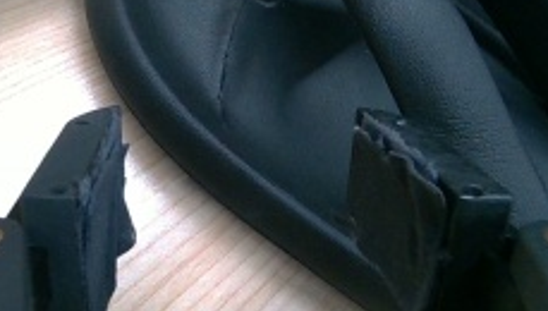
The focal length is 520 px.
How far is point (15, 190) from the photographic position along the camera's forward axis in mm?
138

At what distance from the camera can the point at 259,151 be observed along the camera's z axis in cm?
15.8

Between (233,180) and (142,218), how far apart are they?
29 millimetres

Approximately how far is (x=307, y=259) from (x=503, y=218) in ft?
0.288

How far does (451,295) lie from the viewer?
0.270 feet

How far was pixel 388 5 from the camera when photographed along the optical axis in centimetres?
13.9

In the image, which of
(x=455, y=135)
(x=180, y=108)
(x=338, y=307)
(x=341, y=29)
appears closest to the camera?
(x=455, y=135)

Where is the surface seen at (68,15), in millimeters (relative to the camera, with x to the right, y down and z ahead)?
(-69, -47, 163)

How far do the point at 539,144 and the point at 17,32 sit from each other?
0.182 m

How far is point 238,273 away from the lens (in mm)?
159

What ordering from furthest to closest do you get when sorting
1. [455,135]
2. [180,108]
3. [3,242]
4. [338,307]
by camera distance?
1. [338,307]
2. [180,108]
3. [455,135]
4. [3,242]

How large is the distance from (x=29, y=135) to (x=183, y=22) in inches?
2.34

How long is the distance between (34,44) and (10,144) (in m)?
0.035

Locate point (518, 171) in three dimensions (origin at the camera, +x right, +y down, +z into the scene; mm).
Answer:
(55, 3, 130)

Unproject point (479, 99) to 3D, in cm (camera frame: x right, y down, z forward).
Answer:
(4.9, -1.4, 13.6)

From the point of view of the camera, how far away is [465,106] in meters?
0.134

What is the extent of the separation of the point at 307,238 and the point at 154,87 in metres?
0.062

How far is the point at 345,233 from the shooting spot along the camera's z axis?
0.154m

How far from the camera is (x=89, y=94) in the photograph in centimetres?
15.6

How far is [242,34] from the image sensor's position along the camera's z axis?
0.172m

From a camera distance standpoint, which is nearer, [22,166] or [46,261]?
[46,261]

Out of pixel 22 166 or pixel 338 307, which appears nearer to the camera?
pixel 22 166

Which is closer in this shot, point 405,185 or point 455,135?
point 405,185
